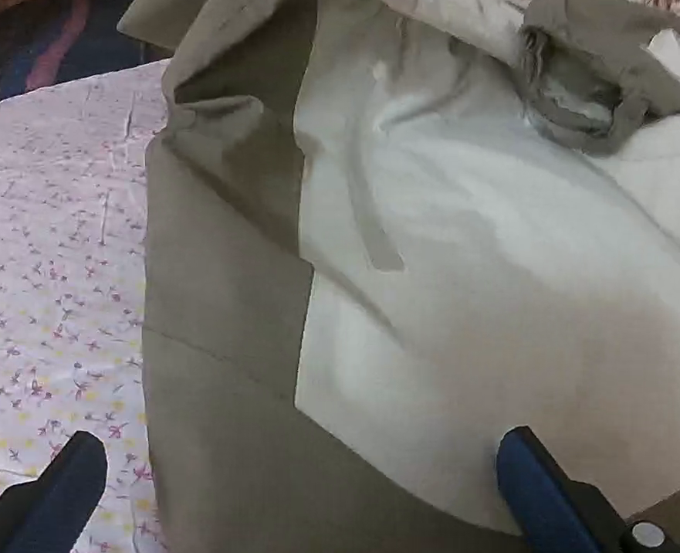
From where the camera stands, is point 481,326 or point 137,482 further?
point 481,326

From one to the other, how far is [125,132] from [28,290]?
0.164 metres

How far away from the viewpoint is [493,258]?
0.204 metres

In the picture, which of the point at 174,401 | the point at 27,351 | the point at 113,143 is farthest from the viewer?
the point at 113,143

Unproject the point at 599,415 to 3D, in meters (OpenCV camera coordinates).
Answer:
(0.098, 0.050, 0.154)

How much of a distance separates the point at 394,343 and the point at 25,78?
1298 millimetres

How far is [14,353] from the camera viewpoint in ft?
0.544

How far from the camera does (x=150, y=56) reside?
1.144m

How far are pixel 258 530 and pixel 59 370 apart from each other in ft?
0.347

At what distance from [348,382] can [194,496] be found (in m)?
0.062

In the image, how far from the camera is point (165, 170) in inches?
8.33

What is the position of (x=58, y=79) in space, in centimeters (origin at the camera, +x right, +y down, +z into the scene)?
(-69.7, -51.4, 98.0)

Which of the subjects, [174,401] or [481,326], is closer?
[174,401]

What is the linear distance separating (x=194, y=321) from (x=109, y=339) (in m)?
0.044

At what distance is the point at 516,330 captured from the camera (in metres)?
0.177

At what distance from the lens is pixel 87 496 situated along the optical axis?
88 millimetres

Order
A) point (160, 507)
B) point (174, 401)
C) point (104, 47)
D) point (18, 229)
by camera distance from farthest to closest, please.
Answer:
point (104, 47)
point (18, 229)
point (174, 401)
point (160, 507)

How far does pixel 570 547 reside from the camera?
0.234 feet

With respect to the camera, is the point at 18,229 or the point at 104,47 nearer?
the point at 18,229

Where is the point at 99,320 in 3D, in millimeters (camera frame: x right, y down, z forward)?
(-102, 18, 184)

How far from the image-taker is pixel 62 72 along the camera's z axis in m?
1.003

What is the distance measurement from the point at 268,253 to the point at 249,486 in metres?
0.093

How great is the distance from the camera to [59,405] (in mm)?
152
